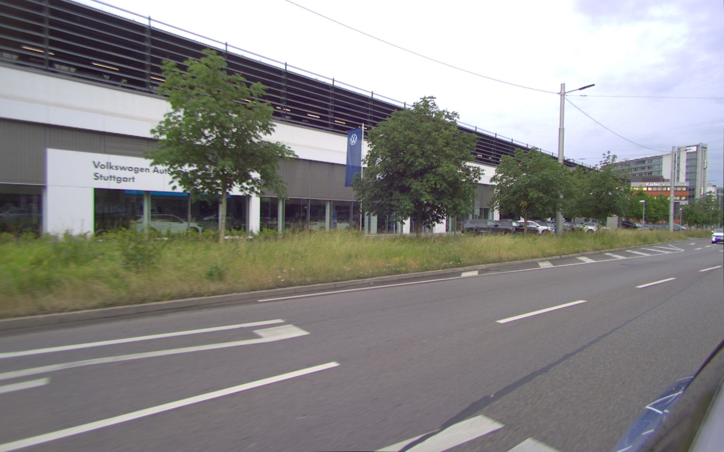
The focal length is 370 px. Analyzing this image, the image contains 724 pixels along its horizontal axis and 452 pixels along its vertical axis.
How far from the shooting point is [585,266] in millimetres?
13687

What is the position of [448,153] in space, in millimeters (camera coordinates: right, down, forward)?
(4359, -3118, 17758)

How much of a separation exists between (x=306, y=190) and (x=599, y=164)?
24.2m

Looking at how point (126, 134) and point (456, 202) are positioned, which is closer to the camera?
point (456, 202)

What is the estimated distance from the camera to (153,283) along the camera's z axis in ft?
23.0

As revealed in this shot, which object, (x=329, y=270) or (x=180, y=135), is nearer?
(x=329, y=270)

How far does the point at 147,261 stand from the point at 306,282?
11.1 feet

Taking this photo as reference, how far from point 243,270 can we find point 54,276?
3300 millimetres

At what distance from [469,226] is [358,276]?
2647 centimetres

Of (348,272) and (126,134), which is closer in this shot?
(348,272)

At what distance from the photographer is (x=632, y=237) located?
30436 millimetres

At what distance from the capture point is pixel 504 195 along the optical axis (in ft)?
90.0

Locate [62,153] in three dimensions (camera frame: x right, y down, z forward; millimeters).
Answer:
(-15154, -3389, 19239)

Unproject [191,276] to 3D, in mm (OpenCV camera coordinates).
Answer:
(-3423, 1093, 7750)

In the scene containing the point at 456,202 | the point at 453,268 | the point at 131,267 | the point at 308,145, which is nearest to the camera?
the point at 131,267

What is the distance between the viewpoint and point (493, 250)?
15.2 metres

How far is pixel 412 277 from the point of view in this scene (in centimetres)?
1049

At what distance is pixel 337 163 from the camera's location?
32099mm

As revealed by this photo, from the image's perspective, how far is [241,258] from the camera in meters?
9.19

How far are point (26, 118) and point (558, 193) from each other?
94.1 ft

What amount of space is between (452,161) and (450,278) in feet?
26.7

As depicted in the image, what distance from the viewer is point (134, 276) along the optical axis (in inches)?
285

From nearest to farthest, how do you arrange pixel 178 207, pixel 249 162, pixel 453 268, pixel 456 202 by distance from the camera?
pixel 453 268 → pixel 249 162 → pixel 456 202 → pixel 178 207
